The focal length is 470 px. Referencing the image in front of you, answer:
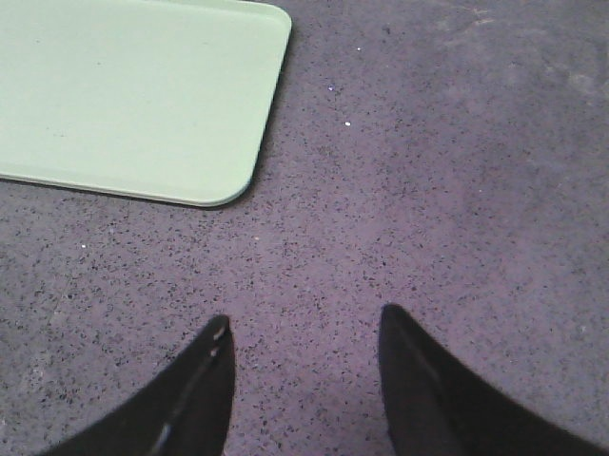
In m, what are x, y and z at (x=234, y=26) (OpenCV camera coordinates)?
(-0.070, -0.198, 0.489)

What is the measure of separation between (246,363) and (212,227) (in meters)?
0.106

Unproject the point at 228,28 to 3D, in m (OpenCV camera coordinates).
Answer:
(-0.075, -0.196, 0.487)

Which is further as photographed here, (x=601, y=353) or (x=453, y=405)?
(x=601, y=353)

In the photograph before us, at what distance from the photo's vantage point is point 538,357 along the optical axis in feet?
0.992

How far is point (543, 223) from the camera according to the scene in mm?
363

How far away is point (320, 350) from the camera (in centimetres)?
29.9

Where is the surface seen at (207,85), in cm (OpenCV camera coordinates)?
(-8.7, -12.1, 43.5)

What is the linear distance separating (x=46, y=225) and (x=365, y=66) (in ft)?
1.045

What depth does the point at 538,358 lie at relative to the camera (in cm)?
30.2

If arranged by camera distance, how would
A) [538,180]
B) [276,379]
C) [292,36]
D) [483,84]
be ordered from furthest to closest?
[292,36], [483,84], [538,180], [276,379]

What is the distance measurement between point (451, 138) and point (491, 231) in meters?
0.098

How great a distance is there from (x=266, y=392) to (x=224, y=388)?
196mm

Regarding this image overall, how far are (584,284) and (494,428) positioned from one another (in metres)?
0.320

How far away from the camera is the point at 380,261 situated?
33.8cm

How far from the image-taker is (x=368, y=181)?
38.1cm

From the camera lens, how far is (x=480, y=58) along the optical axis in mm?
479

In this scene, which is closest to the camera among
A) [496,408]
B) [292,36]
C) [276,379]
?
[496,408]

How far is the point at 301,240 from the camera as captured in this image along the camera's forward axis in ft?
1.133

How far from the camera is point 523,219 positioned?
1.197 feet

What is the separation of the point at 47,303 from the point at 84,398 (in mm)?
71

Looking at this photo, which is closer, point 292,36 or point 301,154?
point 301,154

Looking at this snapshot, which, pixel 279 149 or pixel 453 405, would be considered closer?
pixel 453 405
